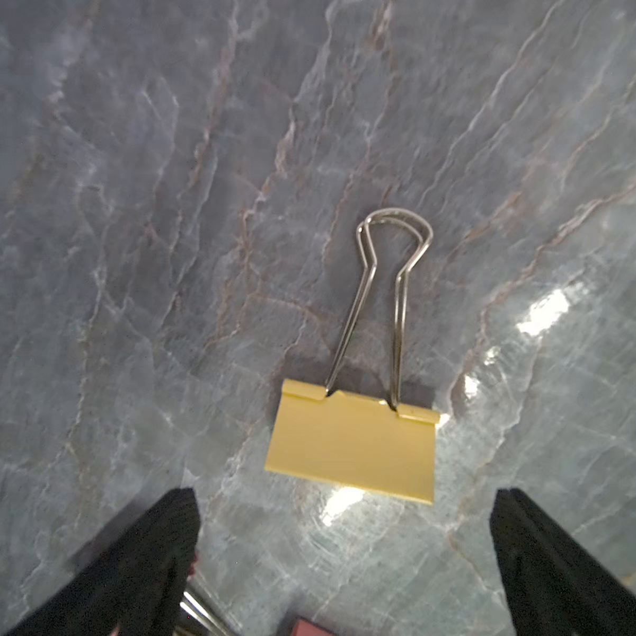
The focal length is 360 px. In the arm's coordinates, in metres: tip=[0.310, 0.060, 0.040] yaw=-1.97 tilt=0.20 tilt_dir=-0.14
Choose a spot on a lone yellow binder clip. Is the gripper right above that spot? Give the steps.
Lone yellow binder clip: pixel (353, 440)
Where the gripper would land: (345, 484)
Error right in the picture ≈ 0.002 m
Error up in the picture ≈ 0.010 m
Picture right, in the arm's axes = (cos(yaw), sin(yaw)) = (cos(-1.97), sin(-1.97)) = (-0.389, -0.921)
Picture up, in the arm's axes = (-sin(yaw), cos(yaw)) = (0.921, -0.389)
Move = error right × picture right + error up × picture up = 0.002 × (-0.389, -0.921) + 0.010 × (0.921, -0.389) = (0.008, -0.006) m
New position = tip + move = (0.310, 0.060) + (0.008, -0.006) = (0.318, 0.054) m
Length of the move = √(0.008² + (-0.006)²) = 0.010 m
Lined up (within 0.02 m)? 0.010 < 0.02, so yes
